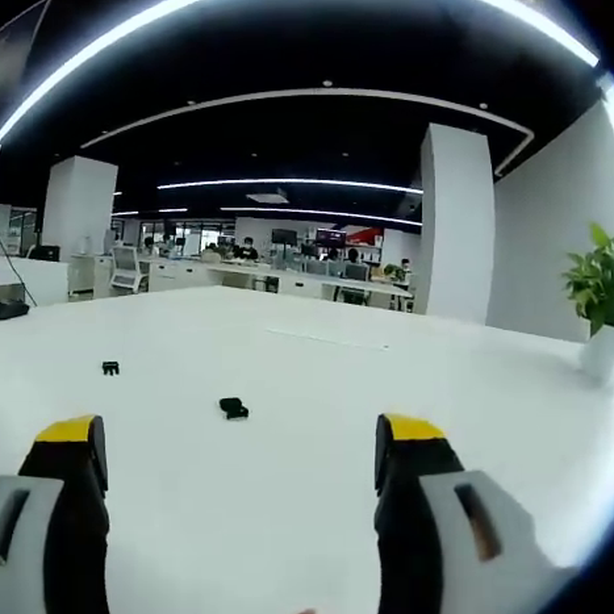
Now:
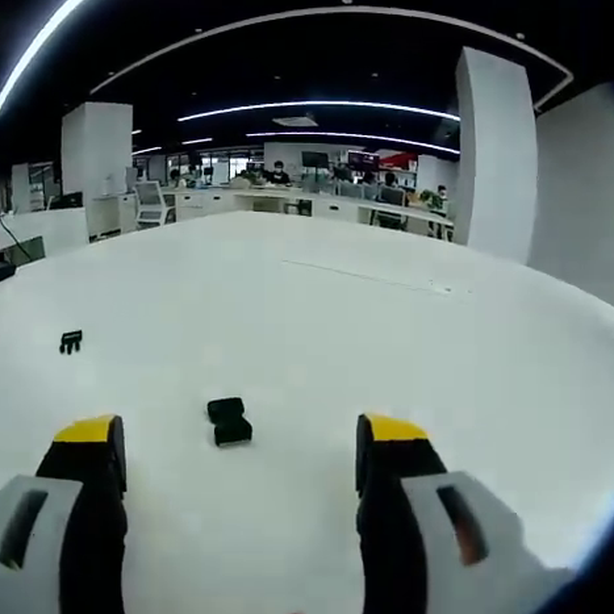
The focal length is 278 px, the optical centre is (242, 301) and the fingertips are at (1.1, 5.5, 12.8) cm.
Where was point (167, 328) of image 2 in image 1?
[181, 367]
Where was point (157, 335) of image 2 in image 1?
[175, 370]
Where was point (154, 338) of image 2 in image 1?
[173, 372]
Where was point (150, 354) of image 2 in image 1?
[173, 380]
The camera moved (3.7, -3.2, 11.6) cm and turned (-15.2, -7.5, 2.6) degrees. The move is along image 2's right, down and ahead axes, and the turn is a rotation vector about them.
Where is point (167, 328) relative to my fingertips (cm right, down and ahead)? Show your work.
In image 1: (181, 367)
Lens distortion: small
With the camera's turn undone = (181, 367) rotated by (15.2, 7.5, -2.6) degrees = (221, 293)
Disparity in x = 221 - 167 = 54 px
Pixels from centre = 221 - 242 = -21 px
Depth = (focal length * move right - pixels from centre * move ahead) / disparity = (278 * 3.7 - (-21) * 11.6) / 54 = (1028.6 - (-243.6)) / 54 = 1272.2 / 54 = 23.6 cm
Right of the camera ~ -6.5 cm
Down from the camera ~ 2.3 cm
Offset = (right, down, depth) - fingertips = (-6.5, 2.3, 23.6) - (1.1, 5.5, 12.8) = (-7.6, -3.2, 10.8) cm
Is that point where the fingertips would close? no
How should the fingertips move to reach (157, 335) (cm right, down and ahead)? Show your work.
In image 1: (175, 370)
Lens distortion: small
With the camera's turn undone = (175, 370) rotated by (15.2, 7.5, -2.6) degrees = (216, 296)
Disparity in x = 216 - 157 = 59 px
Pixels from centre = 216 - 242 = -26 px
Depth = (focal length * move right - pixels from centre * move ahead) / disparity = (278 * 3.7 - (-26) * 11.6) / 59 = (1028.6 - (-301.6)) / 59 = 1330.2 / 59 = 22.5 cm
Right of the camera ~ -7.2 cm
Down from the camera ~ 2.9 cm
Offset = (right, down, depth) - fingertips = (-7.2, 2.9, 22.5) - (1.1, 5.5, 12.8) = (-8.3, -2.6, 9.7) cm
Is that point where the fingertips would close? no
